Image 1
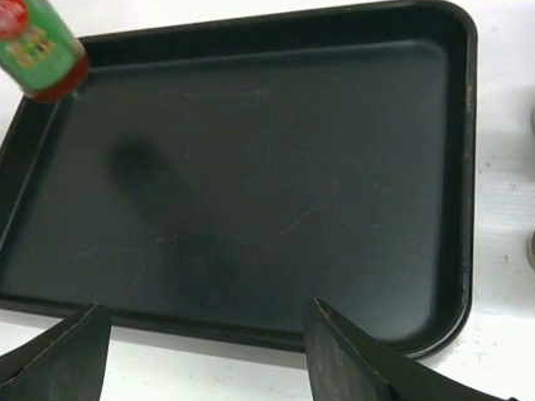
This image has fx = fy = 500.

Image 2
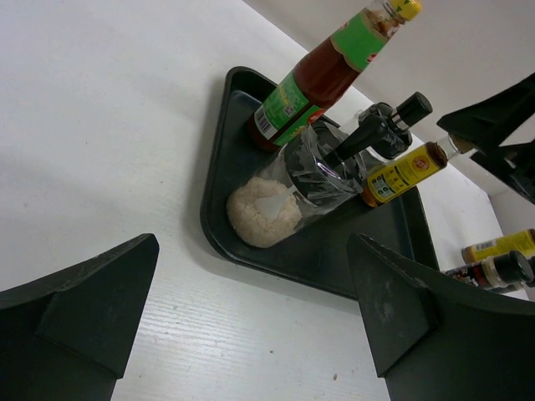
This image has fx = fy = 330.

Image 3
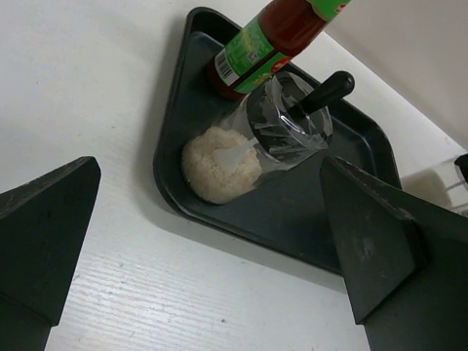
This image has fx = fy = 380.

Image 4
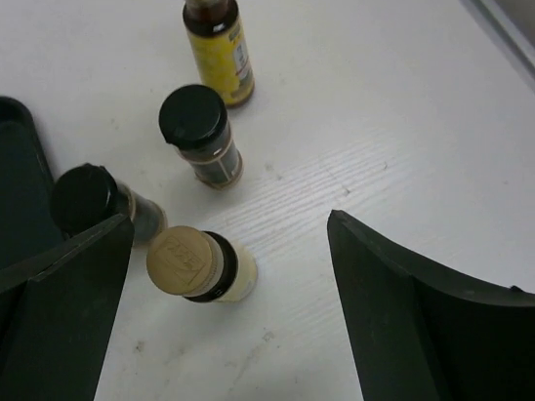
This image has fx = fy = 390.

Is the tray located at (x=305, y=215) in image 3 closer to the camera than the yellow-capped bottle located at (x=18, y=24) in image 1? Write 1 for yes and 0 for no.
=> 0
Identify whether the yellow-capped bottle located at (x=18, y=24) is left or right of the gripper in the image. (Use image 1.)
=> left
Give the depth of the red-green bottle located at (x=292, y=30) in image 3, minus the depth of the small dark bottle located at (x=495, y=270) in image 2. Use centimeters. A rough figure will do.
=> -8 cm
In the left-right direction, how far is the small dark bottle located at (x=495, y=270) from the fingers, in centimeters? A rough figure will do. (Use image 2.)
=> right: 30 cm
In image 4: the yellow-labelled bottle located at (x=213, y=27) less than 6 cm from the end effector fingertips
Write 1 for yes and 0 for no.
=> 0
